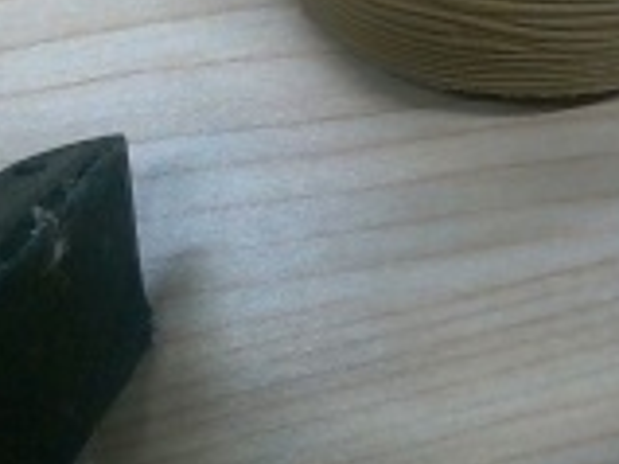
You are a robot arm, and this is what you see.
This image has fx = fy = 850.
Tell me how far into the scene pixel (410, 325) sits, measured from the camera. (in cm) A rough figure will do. Pixel (410, 325) sits about 10 centimetres away.
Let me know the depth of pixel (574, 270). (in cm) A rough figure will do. Roughly 10 centimetres from the viewpoint.
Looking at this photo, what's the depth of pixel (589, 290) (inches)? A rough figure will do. The depth is 4 inches.
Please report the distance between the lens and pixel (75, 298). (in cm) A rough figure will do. It's about 8 centimetres away.
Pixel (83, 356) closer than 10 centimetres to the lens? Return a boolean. true
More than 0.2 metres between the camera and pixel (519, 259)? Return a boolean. false
